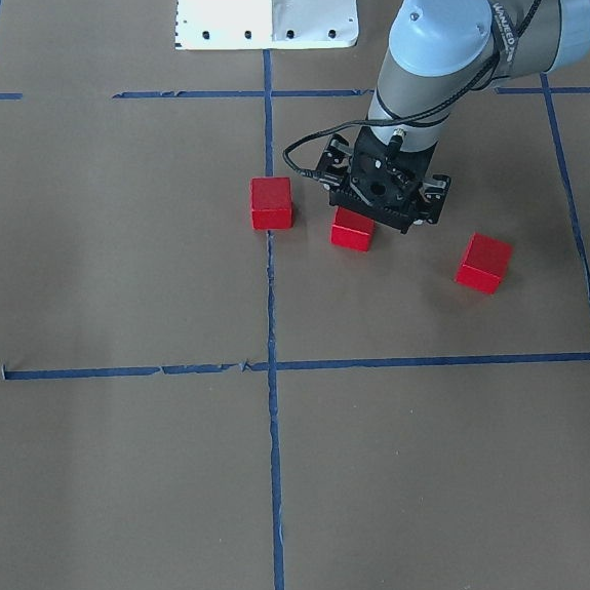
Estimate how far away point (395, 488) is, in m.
0.784
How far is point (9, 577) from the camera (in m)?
0.730
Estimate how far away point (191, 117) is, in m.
0.973
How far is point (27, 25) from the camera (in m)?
1.023
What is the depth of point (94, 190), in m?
0.922
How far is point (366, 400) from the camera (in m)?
0.823
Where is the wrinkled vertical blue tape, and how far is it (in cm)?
(553, 127), 99.7 cm
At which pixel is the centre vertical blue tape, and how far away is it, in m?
(277, 499), 0.776 m
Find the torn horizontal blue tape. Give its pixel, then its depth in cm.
(82, 372), 82.0 cm
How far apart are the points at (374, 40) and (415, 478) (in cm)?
63.0
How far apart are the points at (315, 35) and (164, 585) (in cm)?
74.8
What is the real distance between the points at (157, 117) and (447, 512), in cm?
63.0
